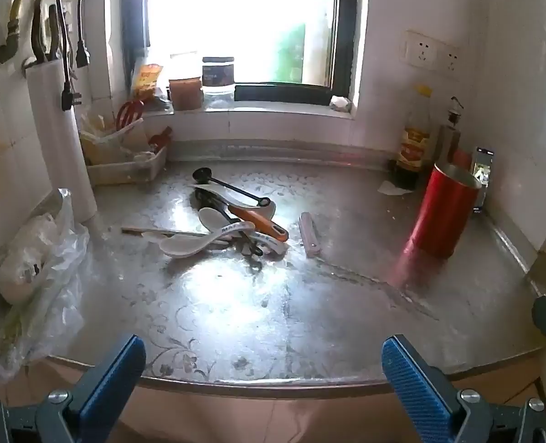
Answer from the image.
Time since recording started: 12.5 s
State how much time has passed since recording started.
12.5 s have passed since recording started.
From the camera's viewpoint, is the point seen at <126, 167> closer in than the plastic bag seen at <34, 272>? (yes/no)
no
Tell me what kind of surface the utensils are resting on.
The utensils are resting on a shiny, silver-grey metallic kitchen countertop.
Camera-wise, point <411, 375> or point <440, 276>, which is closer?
point <411, 375>
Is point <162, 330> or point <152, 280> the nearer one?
point <162, 330>
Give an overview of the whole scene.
A kitchen counter sits below a bright window, with a loose pile of spoons and other utensils near its middle. A red cylindrical container and a bottle with a yellow cap stand on the right, while a plastic bag and a white container of items are on the left. Two blue and black gripper fingers reach in from the bottom of the view.
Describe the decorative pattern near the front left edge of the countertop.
It is a floral pattern with curling stems and leaves.
